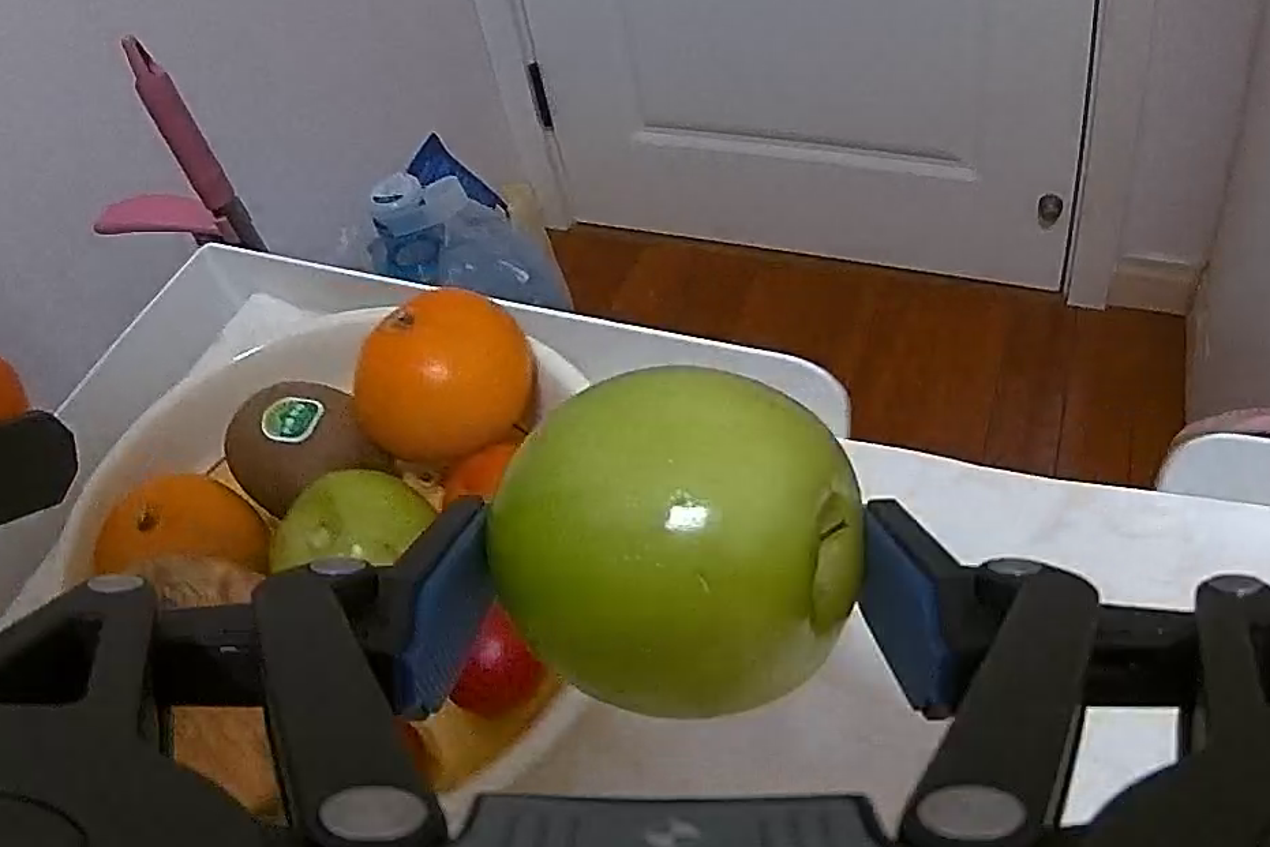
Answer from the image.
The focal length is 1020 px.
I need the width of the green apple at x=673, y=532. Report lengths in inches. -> Looks like 1.8 inches.
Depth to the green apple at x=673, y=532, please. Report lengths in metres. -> That's 0.112 metres.
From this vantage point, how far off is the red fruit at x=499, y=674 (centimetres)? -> It's about 25.7 centimetres away.
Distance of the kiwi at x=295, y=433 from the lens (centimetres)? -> It's about 30.5 centimetres away.
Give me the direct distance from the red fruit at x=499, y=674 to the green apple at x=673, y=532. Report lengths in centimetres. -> I'd say 17.1 centimetres.
